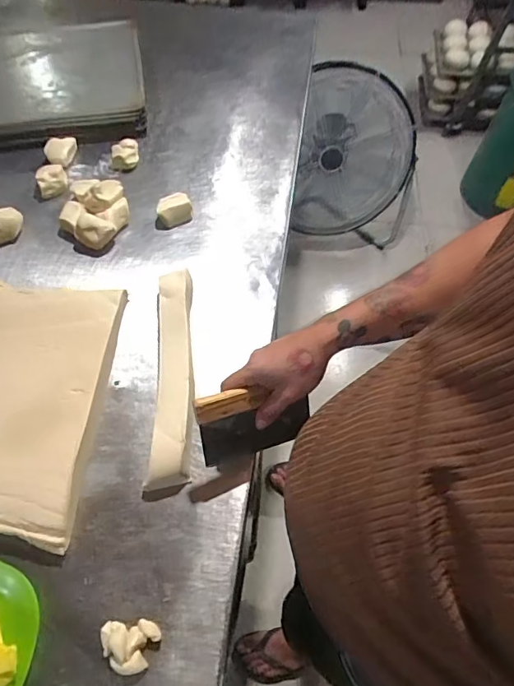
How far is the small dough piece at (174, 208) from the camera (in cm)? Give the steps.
Edges: (174, 192), (174, 227)
Physical span ≈ 6.2 cm
Span in pixels = 227 - 192 = 35 px
Focal length ≈ 470 px
Distance from the camera = focal length · physical span / span in pixels = 470 · 6.2 / 35 = 83.3 cm
